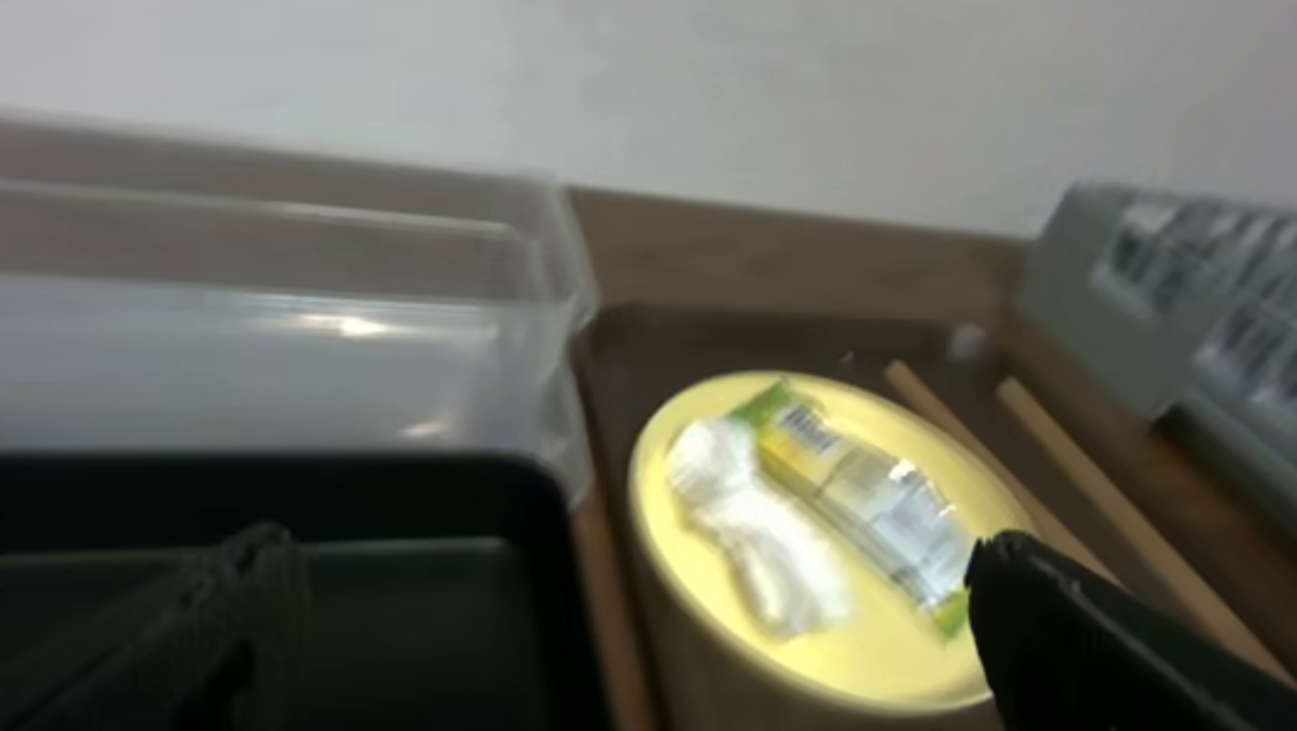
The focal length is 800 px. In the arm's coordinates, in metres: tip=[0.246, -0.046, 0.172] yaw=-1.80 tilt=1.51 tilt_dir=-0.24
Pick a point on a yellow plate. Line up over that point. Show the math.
Yellow plate: pixel (874, 665)
Spot straight below the gripper: below the image
Offset right in the image ≈ 0.130 m
Offset up in the image ≈ 0.128 m
Image right, in the arm's axes = (cos(yaw), sin(yaw)) = (cos(-1.80), sin(-1.80)) = (-0.227, -0.974)
Image up, in the arm's axes = (-sin(yaw), cos(yaw)) = (0.974, -0.227)
Move = offset right × image right + offset up × image up = 0.130 × (-0.227, -0.974) + 0.128 × (0.974, -0.227) = (0.095, -0.156) m
Goal = tip + move = (0.246, -0.046) + (0.095, -0.156) = (0.341, -0.202) m
Distance to move = √(0.095² + (-0.156)²) = 0.183 m
Lined up before the move (within 0.02 m)? 0.183 ≥ 0.02, so no
